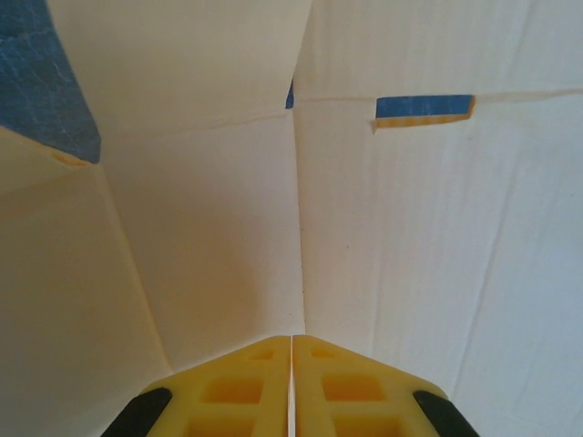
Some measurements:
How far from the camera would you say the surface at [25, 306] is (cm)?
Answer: 9.6 cm
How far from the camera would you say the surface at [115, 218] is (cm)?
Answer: 10.9 cm
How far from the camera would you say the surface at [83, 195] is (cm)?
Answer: 10.3 cm
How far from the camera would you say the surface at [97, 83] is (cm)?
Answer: 10.4 cm
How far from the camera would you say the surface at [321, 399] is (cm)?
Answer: 6.2 cm
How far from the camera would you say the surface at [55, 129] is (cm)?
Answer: 9.8 cm
